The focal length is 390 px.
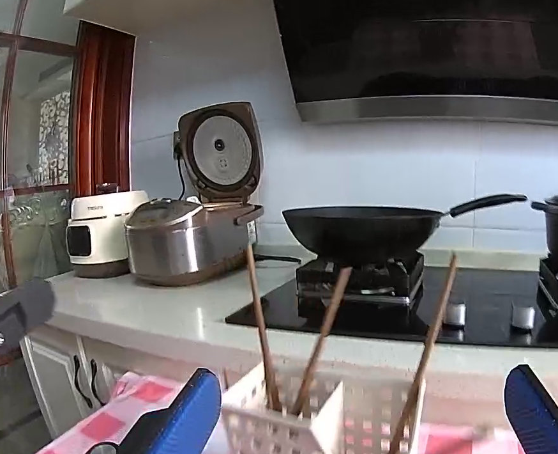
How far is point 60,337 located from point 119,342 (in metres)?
0.263

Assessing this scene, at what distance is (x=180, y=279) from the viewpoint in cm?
86.0

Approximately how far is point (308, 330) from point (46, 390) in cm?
82.2

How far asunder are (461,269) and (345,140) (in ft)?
1.485

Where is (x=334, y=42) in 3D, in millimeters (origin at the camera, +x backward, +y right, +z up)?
(-830, 107, 424)

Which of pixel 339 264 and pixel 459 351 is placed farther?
pixel 339 264

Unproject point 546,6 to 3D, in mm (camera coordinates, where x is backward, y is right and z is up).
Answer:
(-579, 509, 479)

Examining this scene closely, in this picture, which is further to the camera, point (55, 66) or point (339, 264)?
point (55, 66)

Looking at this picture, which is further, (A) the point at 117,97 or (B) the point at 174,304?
(A) the point at 117,97

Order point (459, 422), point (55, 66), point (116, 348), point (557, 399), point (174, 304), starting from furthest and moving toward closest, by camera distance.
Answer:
point (55, 66) → point (174, 304) → point (116, 348) → point (459, 422) → point (557, 399)

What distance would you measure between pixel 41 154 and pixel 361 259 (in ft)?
3.943

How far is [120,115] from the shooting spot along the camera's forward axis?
4.422ft

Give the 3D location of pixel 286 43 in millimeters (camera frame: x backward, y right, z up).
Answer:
(-872, 0, 437)

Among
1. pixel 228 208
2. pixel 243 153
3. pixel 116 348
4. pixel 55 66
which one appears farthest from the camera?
pixel 55 66

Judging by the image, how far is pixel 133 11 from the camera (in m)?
1.129

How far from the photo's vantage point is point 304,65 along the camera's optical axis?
892 mm

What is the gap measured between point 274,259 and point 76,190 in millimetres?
817

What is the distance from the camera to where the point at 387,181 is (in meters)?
0.992

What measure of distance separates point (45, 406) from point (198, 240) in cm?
69.7

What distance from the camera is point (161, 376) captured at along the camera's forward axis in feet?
2.056

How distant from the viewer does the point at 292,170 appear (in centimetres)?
111.0

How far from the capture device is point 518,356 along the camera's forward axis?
40.0cm

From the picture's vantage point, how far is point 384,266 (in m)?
0.679
